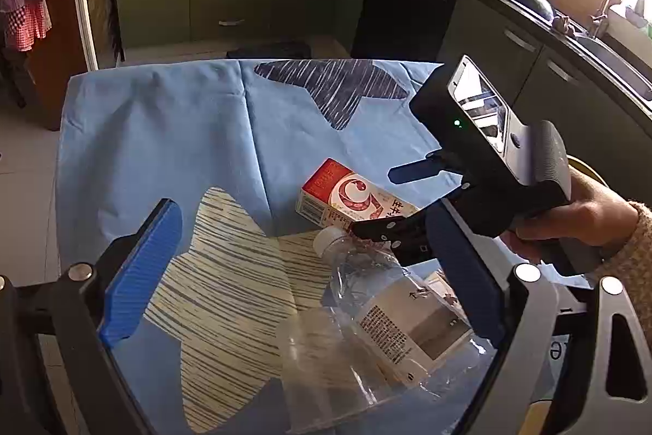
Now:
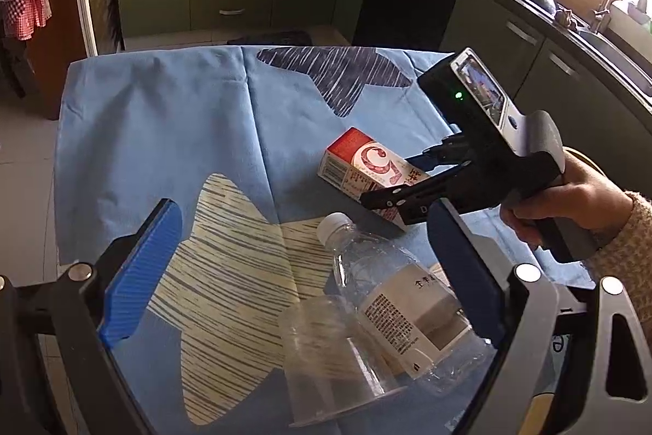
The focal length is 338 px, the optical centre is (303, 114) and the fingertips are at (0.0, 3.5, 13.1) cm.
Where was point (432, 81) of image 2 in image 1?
[424, 105]
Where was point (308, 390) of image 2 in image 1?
[305, 399]
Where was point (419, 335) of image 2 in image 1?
[413, 346]
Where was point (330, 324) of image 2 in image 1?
[327, 334]
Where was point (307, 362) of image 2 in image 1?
[304, 371]
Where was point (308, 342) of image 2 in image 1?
[305, 352]
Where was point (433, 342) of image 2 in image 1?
[427, 353]
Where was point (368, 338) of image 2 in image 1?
[364, 349]
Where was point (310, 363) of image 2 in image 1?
[307, 373]
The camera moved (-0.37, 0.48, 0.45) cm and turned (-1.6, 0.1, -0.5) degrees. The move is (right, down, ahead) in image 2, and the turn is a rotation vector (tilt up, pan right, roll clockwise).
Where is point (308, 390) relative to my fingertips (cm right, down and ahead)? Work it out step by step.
Same point in image 1: (305, 399)
Lens distortion: too large to triangulate
Estimated depth: about 14.3 cm
Right of the camera: about 0.3 cm
Down from the camera: about 15.6 cm
From the fingertips = (right, down, depth) - fingertips = (0.3, 15.6, 14.3) - (0.0, 3.5, 13.1) = (0.3, 12.1, 1.2) cm
Would closing now pinch that exact spot? no
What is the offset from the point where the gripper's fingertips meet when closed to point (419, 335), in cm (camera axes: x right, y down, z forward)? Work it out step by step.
Same point in image 1: (413, 346)
Lens distortion: significant, but it mostly cancels in the depth
Corrected for the turn = (413, 346) rotated by (1.6, -0.1, 0.5) degrees = (408, 333)
Disparity in x = 408 - 419 = -11 px
Pixels from centre = 408 - 303 = 105 px
Depth = (focal length * move right - pixels from centre * move ahead) / disparity = (338 * (-0.37) - 105 * 0.45) / (-11) = (-125.06 - 47.25) / (-11) = -172.31 / (-11) = 15.7 cm
Right of the camera: about 6.8 cm
Down from the camera: about 12.9 cm
From the fingertips = (right, down, depth) - fingertips = (6.8, 12.9, 15.7) - (0.0, 3.5, 13.1) = (6.8, 9.4, 2.6) cm
Would closing now pinch that exact spot? no
